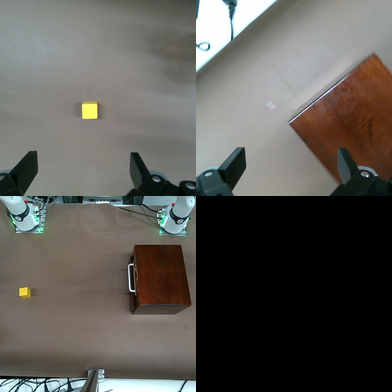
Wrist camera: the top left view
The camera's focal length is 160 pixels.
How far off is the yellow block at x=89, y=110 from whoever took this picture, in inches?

About 20.5 in from the camera.

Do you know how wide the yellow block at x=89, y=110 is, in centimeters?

Close to 5.2 cm.

